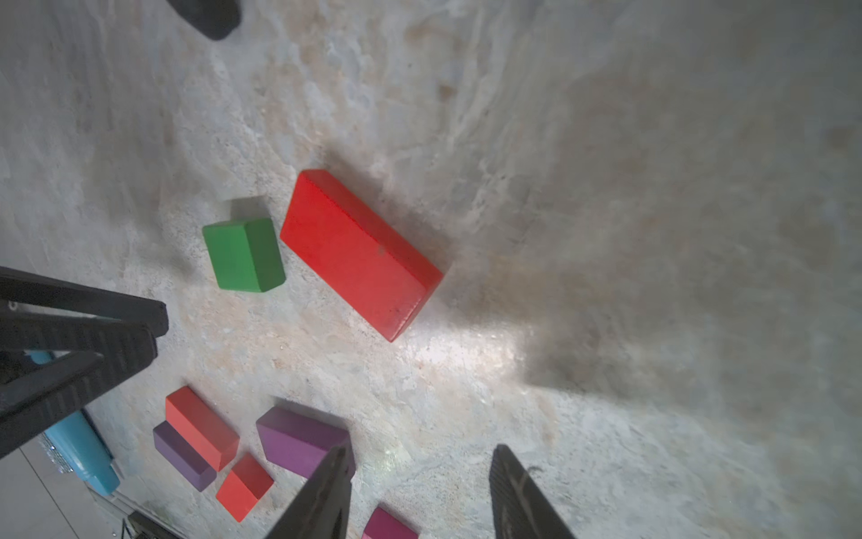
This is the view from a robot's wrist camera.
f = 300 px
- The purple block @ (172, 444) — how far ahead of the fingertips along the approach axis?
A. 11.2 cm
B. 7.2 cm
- A. 11.2 cm
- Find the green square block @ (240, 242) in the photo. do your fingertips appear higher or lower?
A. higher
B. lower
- B. lower
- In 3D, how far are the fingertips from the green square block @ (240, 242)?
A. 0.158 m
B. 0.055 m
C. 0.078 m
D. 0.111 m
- D. 0.111 m
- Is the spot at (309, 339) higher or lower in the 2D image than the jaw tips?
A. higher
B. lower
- A. higher
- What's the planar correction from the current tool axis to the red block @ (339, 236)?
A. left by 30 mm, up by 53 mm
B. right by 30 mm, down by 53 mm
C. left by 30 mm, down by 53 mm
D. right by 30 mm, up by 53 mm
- A. left by 30 mm, up by 53 mm
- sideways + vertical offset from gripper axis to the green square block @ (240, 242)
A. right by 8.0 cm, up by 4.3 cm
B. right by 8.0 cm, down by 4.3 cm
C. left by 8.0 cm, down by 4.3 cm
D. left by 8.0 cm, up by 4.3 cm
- D. left by 8.0 cm, up by 4.3 cm
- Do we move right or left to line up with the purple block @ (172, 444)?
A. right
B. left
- B. left
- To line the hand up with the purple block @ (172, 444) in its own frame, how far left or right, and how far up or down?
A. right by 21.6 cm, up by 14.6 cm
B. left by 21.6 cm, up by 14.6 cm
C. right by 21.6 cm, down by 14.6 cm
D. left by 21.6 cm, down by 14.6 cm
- D. left by 21.6 cm, down by 14.6 cm
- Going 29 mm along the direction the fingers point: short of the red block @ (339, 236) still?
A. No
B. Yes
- B. Yes
